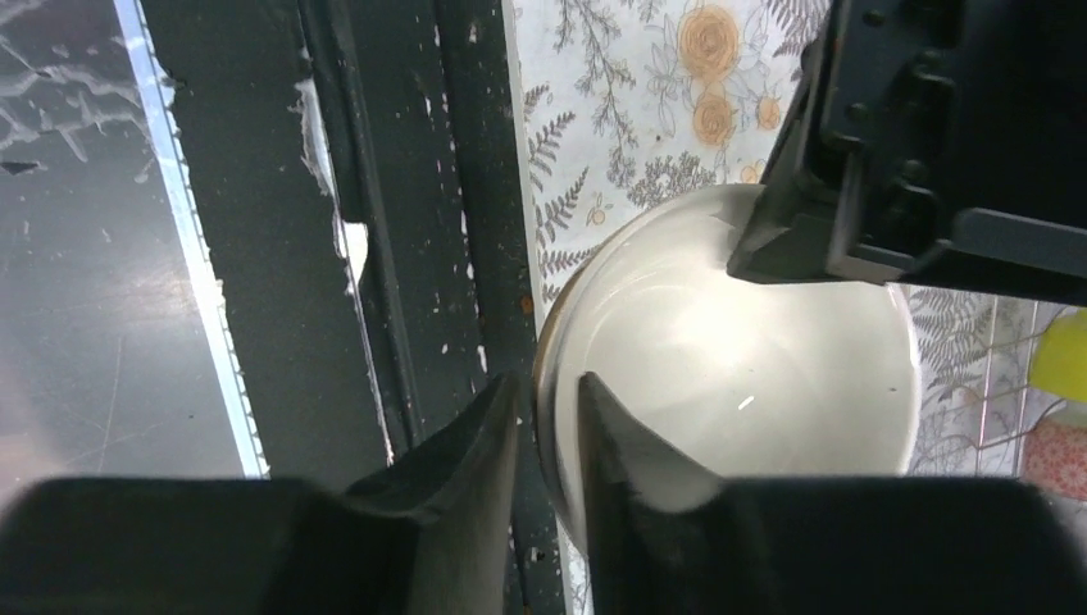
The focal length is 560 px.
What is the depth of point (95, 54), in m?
0.220
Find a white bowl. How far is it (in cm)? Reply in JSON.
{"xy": [764, 372], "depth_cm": 18.7}
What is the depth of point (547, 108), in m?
0.288
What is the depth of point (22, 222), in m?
0.224
